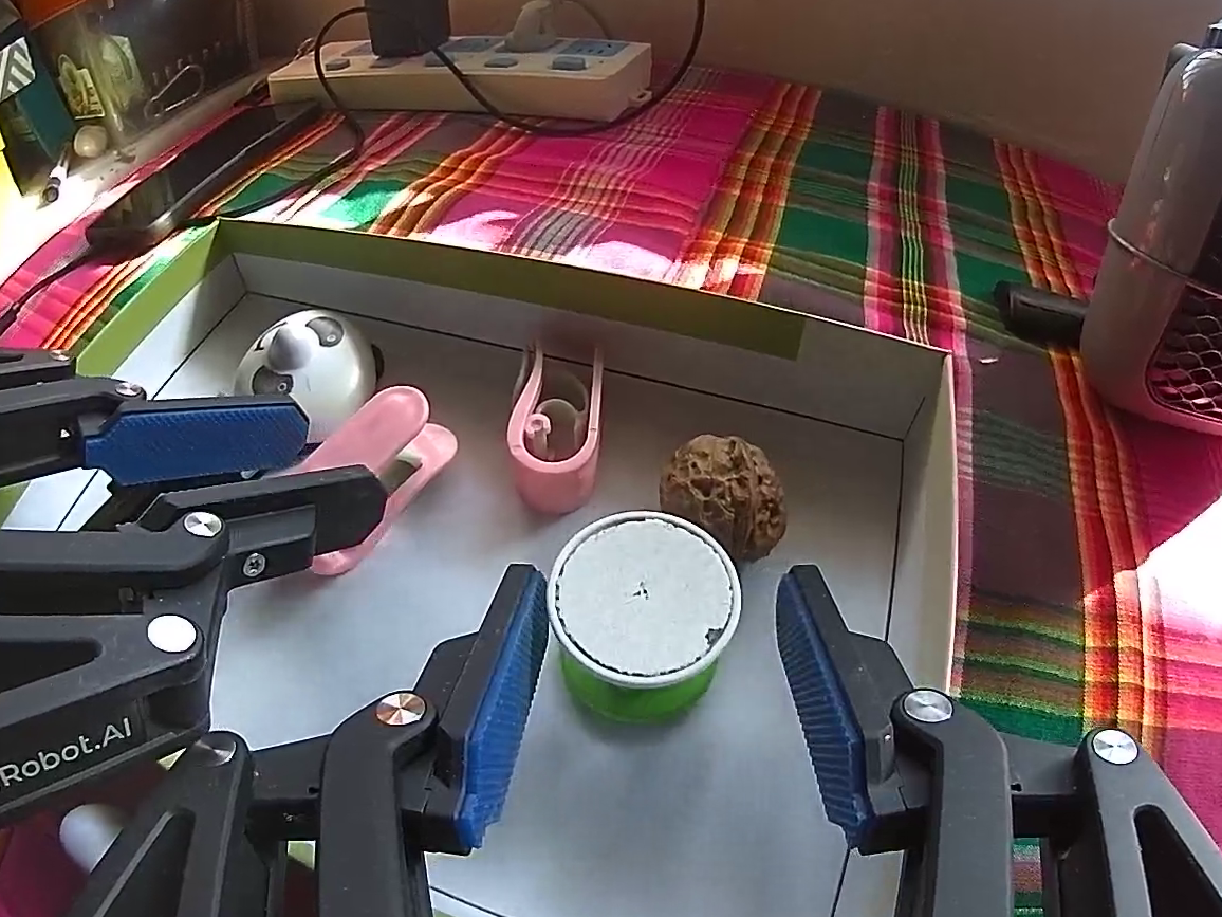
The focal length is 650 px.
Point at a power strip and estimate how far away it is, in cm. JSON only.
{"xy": [581, 79], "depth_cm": 29.9}
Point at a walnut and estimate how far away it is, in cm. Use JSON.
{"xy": [722, 485], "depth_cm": 13.5}
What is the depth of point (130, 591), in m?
0.07
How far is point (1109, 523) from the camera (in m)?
0.16
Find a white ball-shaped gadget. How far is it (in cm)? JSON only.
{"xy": [317, 356], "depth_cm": 16.4}
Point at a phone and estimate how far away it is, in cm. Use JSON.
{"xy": [170, 199], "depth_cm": 24.9}
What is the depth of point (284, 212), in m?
0.26
